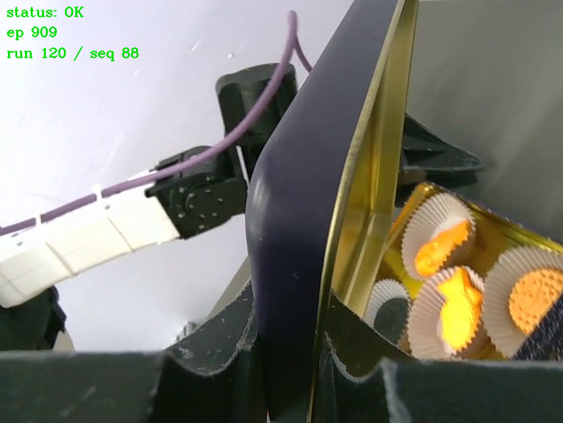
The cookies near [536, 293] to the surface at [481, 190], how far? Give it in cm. about 13.3 cm
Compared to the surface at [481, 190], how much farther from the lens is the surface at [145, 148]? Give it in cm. about 34.0 cm
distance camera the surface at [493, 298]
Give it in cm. about 28.6 cm
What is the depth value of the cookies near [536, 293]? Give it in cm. about 26.4 cm
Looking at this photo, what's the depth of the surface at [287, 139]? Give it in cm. about 8.0 cm
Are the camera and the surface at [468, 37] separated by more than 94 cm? nope
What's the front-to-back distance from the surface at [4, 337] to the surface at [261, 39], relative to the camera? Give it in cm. about 29.0 cm
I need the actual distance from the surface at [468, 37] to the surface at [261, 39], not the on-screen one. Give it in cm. about 32.8 cm
